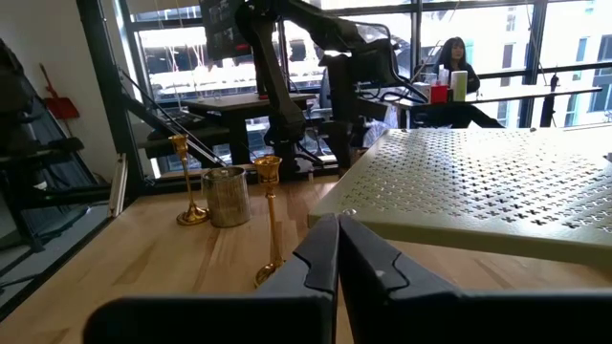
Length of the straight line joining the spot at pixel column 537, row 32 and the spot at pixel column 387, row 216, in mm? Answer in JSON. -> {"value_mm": 4417}
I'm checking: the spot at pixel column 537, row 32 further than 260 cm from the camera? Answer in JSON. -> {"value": true}
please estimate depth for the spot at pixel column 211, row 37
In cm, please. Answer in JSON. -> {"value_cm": 153.2}
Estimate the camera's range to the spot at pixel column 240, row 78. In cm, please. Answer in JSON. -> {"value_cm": 327.6}
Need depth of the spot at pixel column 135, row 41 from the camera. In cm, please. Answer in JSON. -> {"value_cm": 317.3}
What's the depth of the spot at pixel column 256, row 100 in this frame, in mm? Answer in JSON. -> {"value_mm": 1260}
